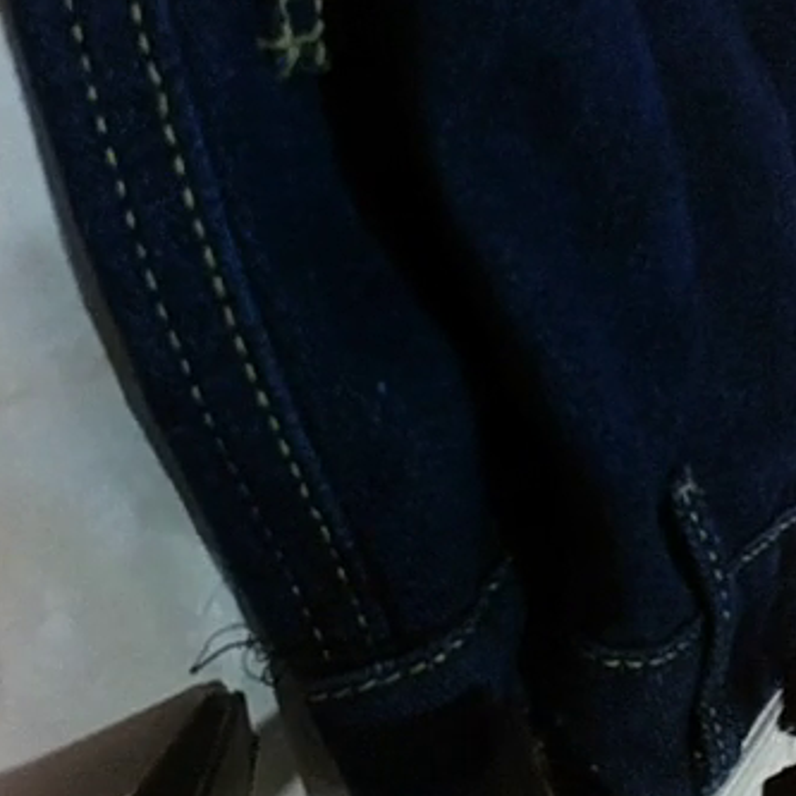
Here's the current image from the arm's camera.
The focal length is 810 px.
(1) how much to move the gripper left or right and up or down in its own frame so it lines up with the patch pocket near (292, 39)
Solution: 0.3in left, 3.1in up
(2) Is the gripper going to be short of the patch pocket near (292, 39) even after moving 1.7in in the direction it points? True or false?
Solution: false
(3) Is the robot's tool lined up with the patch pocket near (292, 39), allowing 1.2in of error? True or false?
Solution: false
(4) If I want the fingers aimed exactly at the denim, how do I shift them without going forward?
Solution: 0.4in right, 2.9in up
